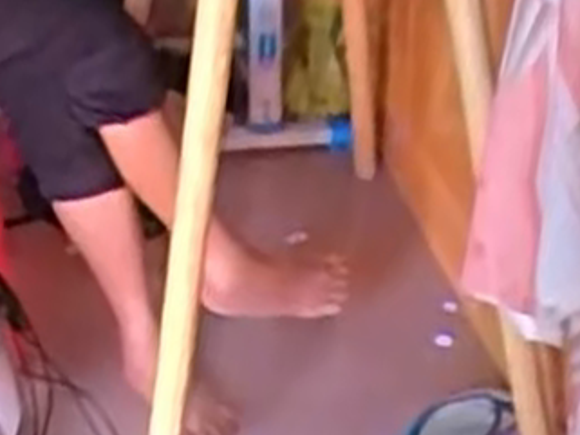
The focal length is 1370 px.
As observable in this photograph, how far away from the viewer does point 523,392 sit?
1.70 meters

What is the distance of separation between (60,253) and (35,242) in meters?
0.04

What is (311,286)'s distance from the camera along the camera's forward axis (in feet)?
5.98

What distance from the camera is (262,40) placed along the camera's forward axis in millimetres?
2420

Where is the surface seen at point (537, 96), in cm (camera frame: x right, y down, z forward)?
(25.2, -12.3, 140.5)

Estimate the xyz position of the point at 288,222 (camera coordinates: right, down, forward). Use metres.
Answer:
(-0.003, 0.009, 2.267)

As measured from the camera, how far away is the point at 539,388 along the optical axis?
5.557 feet

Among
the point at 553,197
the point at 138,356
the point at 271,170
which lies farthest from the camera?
the point at 271,170

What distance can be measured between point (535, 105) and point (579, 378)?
0.926ft

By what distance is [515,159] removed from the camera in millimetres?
1450

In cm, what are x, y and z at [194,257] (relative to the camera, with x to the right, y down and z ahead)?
(-10.7, 4.4, 152.3)

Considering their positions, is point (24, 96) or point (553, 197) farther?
point (24, 96)

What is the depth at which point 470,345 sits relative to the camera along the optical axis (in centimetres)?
199.8

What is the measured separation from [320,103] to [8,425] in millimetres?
1198

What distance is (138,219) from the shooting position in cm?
169.2

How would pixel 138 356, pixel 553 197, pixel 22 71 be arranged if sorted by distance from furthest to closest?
pixel 138 356 → pixel 22 71 → pixel 553 197

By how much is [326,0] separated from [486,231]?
1.08 metres

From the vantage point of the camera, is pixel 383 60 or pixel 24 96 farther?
pixel 383 60

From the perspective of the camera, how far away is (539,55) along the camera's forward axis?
4.503ft

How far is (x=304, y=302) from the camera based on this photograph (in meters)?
1.81

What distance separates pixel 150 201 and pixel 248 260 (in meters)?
0.21

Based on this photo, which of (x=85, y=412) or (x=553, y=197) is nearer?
(x=553, y=197)

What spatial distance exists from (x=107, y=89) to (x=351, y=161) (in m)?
0.90
